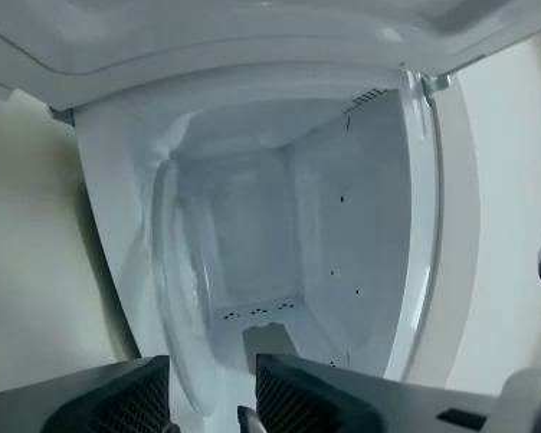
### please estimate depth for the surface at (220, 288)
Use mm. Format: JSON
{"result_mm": 391}

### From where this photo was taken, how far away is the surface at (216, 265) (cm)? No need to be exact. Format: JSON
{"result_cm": 39}

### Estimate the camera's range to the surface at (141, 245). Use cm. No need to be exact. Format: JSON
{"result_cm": 11}

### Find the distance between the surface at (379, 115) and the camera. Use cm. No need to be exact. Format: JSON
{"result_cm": 17}

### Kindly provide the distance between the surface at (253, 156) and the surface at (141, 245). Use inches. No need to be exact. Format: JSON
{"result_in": 12}

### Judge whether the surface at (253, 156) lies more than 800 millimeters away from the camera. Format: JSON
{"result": false}

